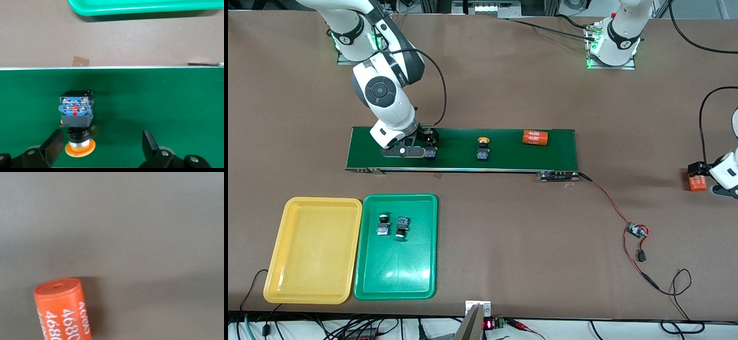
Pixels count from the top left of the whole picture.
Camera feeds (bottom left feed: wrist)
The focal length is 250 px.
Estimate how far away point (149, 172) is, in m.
0.229
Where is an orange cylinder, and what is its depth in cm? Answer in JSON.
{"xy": [65, 324], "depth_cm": 22.3}
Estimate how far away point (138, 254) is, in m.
0.247
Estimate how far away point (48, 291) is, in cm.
22.9
